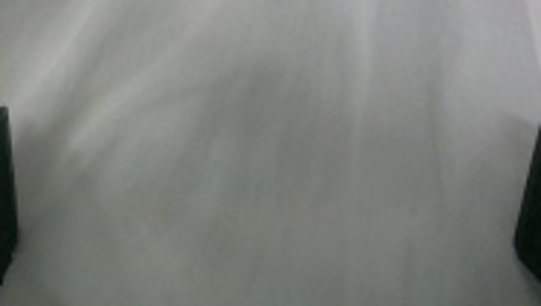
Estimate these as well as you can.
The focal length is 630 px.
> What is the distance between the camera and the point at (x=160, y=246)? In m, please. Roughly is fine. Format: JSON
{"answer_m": 0.11}
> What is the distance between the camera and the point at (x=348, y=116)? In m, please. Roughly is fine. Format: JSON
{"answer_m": 0.15}
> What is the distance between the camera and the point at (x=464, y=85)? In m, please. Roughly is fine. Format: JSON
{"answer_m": 0.15}
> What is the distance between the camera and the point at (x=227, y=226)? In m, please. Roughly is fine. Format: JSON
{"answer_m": 0.12}
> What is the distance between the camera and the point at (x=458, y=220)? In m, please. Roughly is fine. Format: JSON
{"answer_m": 0.12}
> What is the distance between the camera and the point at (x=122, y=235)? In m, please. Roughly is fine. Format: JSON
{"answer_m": 0.12}
